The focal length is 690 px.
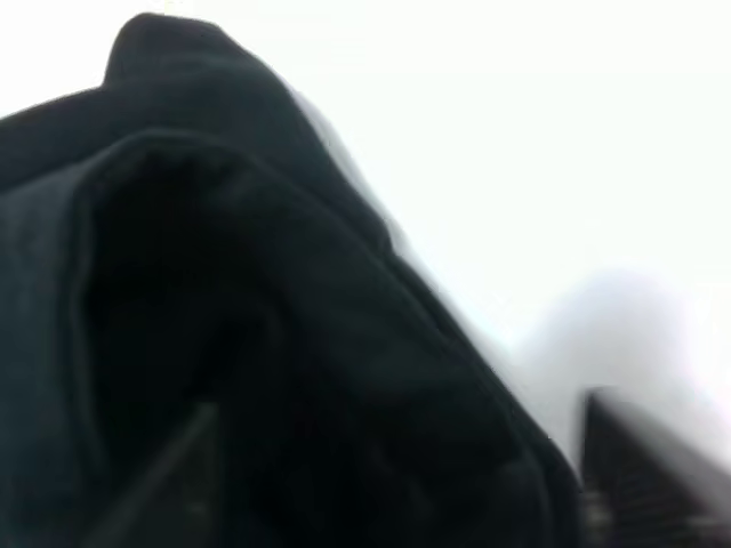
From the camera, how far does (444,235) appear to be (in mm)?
238

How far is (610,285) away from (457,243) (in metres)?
0.059

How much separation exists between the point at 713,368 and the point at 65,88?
238 mm

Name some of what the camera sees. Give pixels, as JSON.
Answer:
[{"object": "black short sleeve", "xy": [230, 344]}]

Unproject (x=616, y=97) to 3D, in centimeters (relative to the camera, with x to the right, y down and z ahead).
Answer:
(9.4, -6.4, 26.1)

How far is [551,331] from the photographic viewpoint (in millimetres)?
242

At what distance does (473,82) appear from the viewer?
25.0 cm

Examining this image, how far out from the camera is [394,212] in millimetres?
234

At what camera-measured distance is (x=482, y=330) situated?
235 millimetres

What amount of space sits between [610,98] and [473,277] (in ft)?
0.291

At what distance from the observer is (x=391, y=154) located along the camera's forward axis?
23.8cm

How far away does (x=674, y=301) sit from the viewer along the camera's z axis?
253mm

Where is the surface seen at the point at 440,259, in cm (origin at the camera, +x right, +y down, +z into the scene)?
(2.6, -0.4, 23.6)

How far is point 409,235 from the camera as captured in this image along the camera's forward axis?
0.234 m

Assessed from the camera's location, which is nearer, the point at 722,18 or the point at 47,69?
the point at 47,69

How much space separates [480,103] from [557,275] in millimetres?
67
